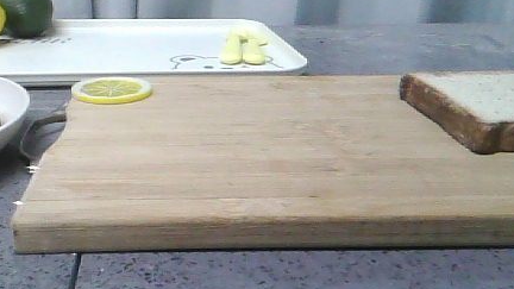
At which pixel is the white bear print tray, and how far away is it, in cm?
(223, 54), 56.7 cm
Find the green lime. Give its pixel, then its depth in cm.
(27, 4), 65.0 cm
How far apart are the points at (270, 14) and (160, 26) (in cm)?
17.3
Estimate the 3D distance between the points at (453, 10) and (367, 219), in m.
0.760
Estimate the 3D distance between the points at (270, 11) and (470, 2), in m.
0.306
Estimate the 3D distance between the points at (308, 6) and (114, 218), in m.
0.661
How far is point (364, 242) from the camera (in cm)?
26.0
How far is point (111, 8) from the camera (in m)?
0.779
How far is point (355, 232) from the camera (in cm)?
25.8
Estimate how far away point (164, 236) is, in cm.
25.7
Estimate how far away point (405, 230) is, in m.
0.259
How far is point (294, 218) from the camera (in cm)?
25.5
